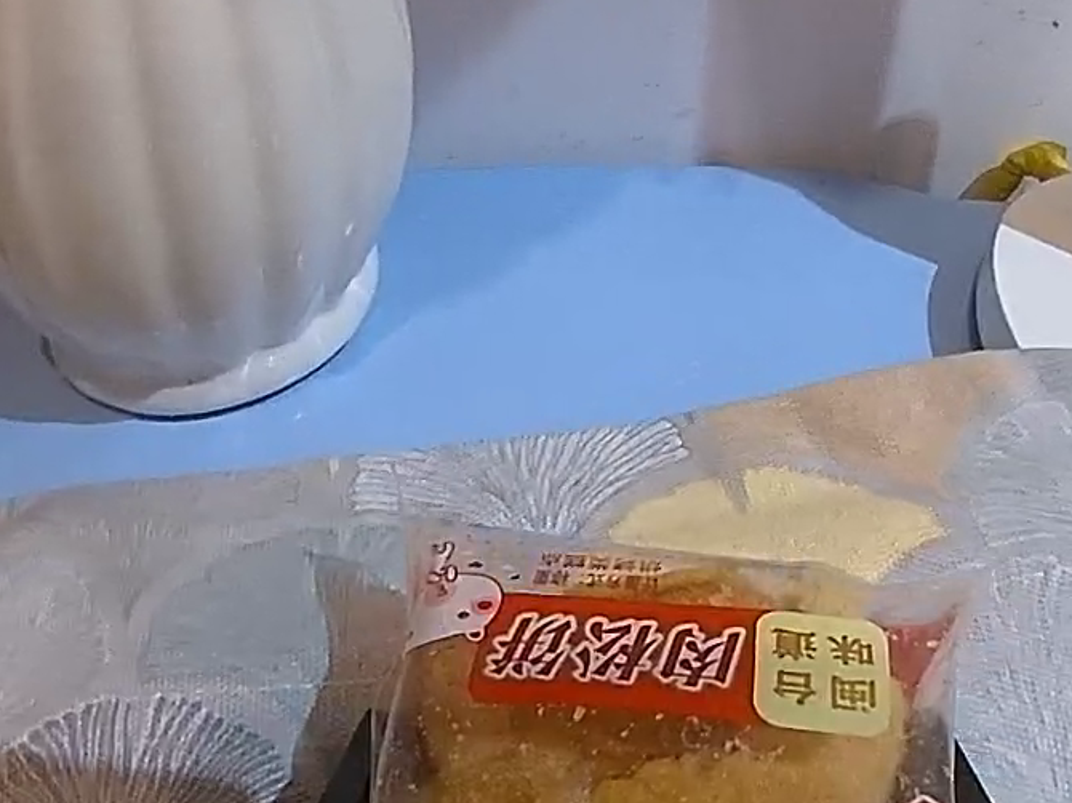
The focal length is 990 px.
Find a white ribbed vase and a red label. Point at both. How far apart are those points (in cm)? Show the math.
White ribbed vase: pixel (164, 15), depth ≈ 11.3 cm
Red label: pixel (554, 650), depth ≈ 10.7 cm
Offset in the image plane ≈ 9.8 cm
Depth offset = 11.3 − 10.7 = 0.6 cm
Distance = √(offset in the image plane² + depth offset²) = √(9.8² + 0.6²) = 9.8 cm
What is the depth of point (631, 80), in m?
0.230
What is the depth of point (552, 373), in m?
0.191
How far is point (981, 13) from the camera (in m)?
0.225
